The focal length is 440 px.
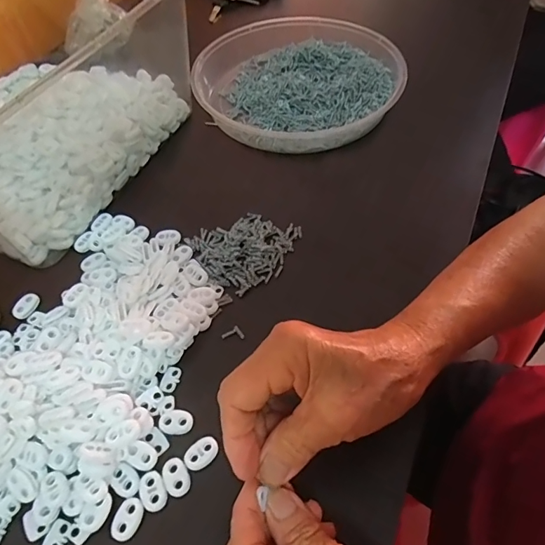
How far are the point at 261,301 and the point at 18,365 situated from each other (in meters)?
0.179

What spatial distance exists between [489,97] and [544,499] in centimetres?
63.5

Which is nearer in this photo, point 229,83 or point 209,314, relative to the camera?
point 209,314

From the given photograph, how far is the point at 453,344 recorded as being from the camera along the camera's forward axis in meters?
0.241

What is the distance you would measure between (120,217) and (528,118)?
1.040m

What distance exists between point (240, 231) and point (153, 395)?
0.514ft

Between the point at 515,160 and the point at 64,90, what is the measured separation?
112.4 centimetres

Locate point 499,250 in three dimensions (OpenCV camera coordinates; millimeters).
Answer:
(150, -15, 285)

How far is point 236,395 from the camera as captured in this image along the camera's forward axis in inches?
8.57

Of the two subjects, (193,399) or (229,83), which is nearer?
(193,399)

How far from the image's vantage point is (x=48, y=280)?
376 millimetres

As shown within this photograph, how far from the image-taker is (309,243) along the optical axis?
382 mm

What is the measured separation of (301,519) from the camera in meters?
0.224

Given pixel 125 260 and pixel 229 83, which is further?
pixel 229 83

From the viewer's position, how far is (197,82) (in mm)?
459

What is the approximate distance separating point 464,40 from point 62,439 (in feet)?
2.478

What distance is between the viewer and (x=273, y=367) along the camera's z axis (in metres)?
0.213

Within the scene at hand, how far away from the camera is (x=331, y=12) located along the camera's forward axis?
0.710 m

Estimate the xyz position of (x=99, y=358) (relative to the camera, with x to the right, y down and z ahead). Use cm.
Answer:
(-11.9, 6.0, 30.4)

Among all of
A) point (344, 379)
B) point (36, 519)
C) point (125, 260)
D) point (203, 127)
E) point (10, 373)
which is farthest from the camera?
point (203, 127)

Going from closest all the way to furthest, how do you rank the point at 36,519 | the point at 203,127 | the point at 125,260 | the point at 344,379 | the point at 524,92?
the point at 344,379 < the point at 36,519 < the point at 125,260 < the point at 203,127 < the point at 524,92

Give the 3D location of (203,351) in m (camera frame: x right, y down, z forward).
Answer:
(-0.052, 0.059, 0.329)

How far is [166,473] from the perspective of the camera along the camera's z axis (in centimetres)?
27.7
